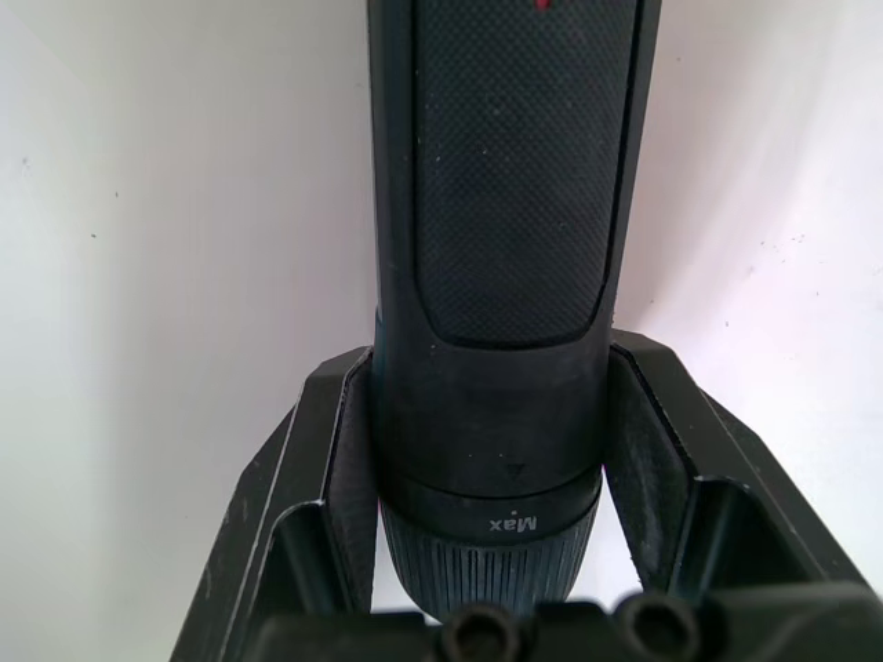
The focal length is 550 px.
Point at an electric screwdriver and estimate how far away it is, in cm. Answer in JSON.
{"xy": [507, 109], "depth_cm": 5.9}
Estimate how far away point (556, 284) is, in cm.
6.7
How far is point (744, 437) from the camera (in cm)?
6.4
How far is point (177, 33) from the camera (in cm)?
8.1
